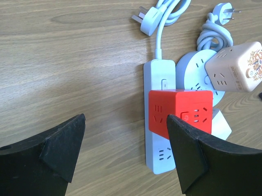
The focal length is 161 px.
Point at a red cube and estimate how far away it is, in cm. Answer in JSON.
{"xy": [180, 112], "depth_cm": 17.7}
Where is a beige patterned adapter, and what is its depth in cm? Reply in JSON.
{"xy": [235, 67], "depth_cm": 21.2}
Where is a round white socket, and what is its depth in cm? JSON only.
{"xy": [200, 73], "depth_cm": 25.9}
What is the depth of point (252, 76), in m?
0.216
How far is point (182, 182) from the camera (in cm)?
10.9
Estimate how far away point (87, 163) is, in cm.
22.8
